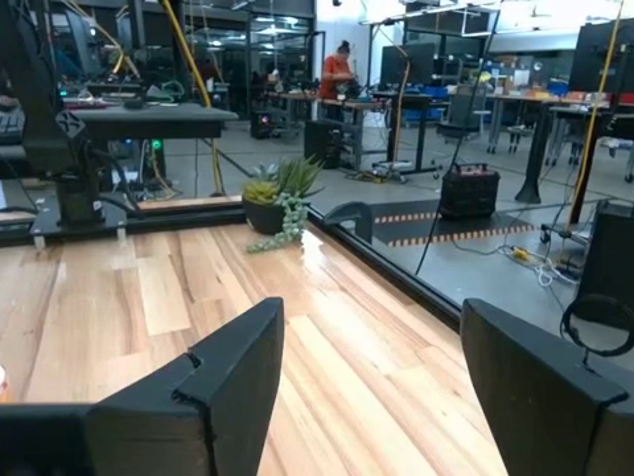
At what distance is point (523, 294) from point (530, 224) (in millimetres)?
1292

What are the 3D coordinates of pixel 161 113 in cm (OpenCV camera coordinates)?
(-40.3, -32.6, 113.1)

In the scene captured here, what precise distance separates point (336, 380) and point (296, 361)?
4.4cm

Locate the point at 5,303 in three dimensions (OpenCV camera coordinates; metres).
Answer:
(-0.342, 0.072, 0.481)

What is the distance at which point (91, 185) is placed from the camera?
0.65 m

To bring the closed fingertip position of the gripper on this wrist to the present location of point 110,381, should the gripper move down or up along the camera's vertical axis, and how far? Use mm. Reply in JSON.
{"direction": "down", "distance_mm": 103}

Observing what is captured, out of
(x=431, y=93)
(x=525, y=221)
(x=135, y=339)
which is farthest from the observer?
(x=431, y=93)

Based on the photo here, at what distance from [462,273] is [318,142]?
293.0cm

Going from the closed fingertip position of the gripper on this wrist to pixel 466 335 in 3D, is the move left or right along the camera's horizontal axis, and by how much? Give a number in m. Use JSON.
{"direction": "right", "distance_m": 0.020}

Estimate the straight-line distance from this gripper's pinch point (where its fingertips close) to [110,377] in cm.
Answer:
34.3

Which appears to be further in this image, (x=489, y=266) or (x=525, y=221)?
(x=525, y=221)

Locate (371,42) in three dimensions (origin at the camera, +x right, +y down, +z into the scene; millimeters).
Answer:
(625, -2191, 4747)

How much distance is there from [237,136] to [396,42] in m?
2.18

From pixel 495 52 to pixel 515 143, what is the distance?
1.00 metres

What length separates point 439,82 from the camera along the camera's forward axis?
465.3 cm

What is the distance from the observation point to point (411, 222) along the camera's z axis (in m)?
3.27

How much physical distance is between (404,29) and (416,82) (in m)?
0.67

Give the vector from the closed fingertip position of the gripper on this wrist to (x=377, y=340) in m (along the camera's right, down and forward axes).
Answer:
(0.047, 0.087, 0.329)

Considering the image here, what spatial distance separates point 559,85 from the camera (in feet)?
13.10

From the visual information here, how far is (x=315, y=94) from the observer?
193.21 inches

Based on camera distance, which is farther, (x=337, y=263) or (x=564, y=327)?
(x=564, y=327)

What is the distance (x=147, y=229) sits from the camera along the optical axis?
0.70m

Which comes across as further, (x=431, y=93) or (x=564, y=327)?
(x=431, y=93)

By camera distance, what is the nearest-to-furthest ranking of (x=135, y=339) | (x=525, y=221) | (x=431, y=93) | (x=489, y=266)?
(x=135, y=339) < (x=489, y=266) < (x=525, y=221) < (x=431, y=93)

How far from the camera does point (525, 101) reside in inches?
150.50

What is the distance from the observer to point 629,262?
1.77 metres

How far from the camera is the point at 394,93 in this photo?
4.43 m
